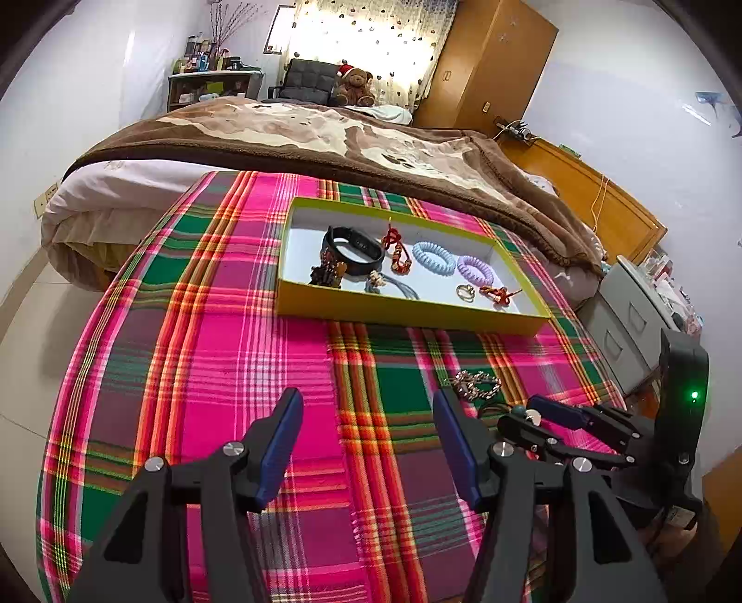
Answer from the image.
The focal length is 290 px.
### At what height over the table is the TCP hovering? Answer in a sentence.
The drop is 1.9 inches.

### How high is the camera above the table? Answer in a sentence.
The camera is at 6.4 inches.

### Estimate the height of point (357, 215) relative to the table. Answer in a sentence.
Its height is 0.7 inches.

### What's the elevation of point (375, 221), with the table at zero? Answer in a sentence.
It's 0.6 inches up.

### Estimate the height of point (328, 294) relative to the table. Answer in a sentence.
Its height is 1.1 inches.

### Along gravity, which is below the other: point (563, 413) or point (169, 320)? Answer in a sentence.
Point (169, 320) is lower.

